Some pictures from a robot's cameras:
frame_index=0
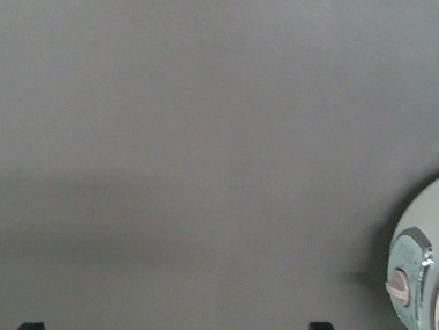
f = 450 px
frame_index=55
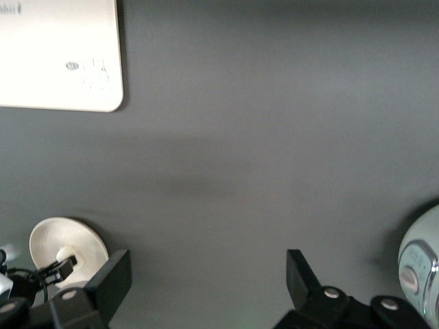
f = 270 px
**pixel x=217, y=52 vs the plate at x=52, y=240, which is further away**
The plate at x=52, y=240.

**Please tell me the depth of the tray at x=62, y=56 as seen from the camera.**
~48.9 cm.

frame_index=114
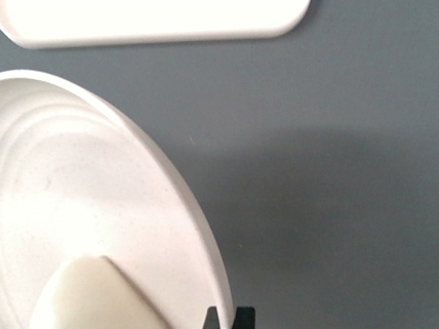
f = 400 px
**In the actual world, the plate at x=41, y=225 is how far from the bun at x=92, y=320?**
~6.5 cm.

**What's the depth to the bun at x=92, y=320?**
~17.3 cm.

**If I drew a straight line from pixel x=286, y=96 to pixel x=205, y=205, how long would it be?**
~13.1 cm.

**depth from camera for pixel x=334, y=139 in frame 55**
~46.2 cm.

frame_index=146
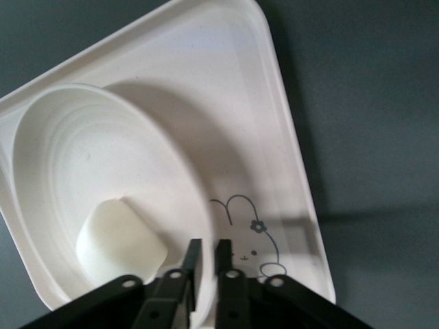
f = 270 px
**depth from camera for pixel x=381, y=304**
~16.2 cm.

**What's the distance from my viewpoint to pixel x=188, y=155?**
~18.2 cm.

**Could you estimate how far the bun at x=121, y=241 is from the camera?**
~17.5 cm.

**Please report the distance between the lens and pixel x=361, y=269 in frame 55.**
~52.8 cm.

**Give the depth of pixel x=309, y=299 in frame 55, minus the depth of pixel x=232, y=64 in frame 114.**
-24.5 cm.

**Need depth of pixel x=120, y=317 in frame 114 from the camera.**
~17.5 cm.

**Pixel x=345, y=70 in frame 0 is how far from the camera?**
~52.6 cm.

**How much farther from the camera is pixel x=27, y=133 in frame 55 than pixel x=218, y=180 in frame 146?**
37.5 cm.

